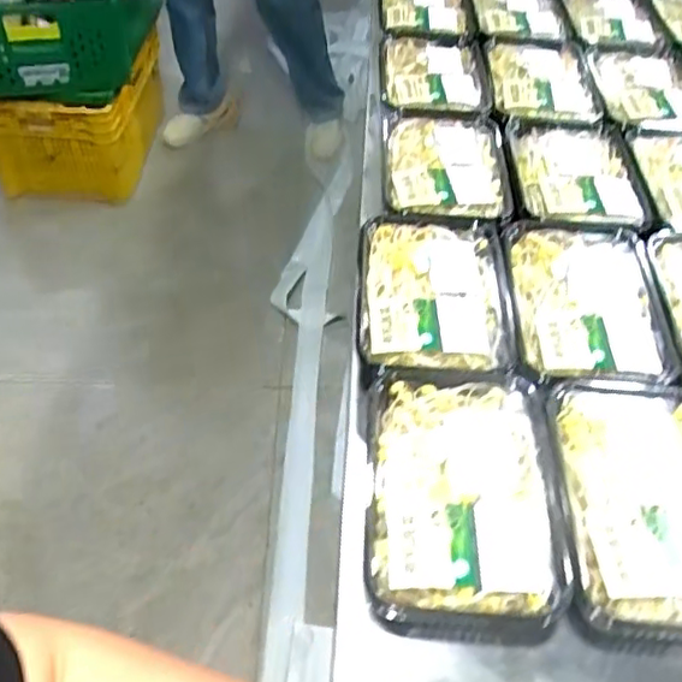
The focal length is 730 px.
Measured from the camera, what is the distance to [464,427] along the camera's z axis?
50.6 cm

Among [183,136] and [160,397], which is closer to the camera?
[160,397]

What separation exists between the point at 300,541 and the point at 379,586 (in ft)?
3.062

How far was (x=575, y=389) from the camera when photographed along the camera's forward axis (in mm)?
533

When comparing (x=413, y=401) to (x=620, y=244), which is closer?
(x=413, y=401)

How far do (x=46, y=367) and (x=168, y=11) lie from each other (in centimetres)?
90.6

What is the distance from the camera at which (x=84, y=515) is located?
4.459 ft

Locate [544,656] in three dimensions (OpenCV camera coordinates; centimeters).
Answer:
(12.9, 19.9, 46.0)

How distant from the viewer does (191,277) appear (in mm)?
1758

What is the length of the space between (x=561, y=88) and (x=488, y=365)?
0.420m

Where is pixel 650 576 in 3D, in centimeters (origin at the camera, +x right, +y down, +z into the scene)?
(18.3, 14.0, 43.1)

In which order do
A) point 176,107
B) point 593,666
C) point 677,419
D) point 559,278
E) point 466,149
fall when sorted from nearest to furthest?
point 593,666
point 677,419
point 559,278
point 466,149
point 176,107

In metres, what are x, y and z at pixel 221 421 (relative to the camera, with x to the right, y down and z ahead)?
(-0.246, 0.166, 1.498)

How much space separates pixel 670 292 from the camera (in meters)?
0.599

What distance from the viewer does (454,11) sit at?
3.056 ft

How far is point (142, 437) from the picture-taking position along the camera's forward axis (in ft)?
4.893

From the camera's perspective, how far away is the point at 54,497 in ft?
4.513

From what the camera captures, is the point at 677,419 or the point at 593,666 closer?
the point at 593,666

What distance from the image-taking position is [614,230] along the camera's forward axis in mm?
652

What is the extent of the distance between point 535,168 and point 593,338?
0.745 feet

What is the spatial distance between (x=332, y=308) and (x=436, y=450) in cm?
121.7

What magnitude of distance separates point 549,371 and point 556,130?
1.091 ft

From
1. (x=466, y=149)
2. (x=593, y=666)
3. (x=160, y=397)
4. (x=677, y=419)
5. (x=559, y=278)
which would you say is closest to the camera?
(x=593, y=666)
